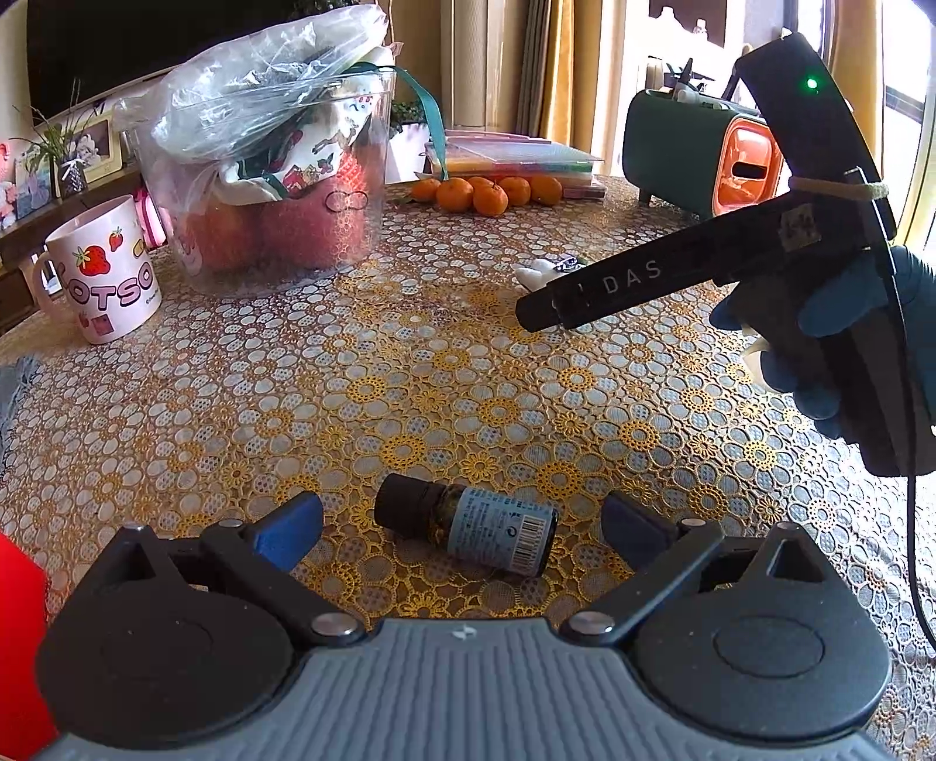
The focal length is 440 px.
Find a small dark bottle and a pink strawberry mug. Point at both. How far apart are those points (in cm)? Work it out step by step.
Small dark bottle: pixel (482, 527), depth ≈ 13.0 cm
Pink strawberry mug: pixel (99, 257), depth ≈ 21.2 cm
Gap across the image ≈ 28.8 cm
Depth gap = 21.2 - 13.0 = 8.2 cm
Straight-line distance = sqrt(gap across the image^2 + depth gap^2) = sqrt(28.8^2 + 8.2^2) = 29.9 cm
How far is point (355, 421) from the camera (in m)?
0.195
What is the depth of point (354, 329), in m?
0.252
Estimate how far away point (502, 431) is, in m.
0.192
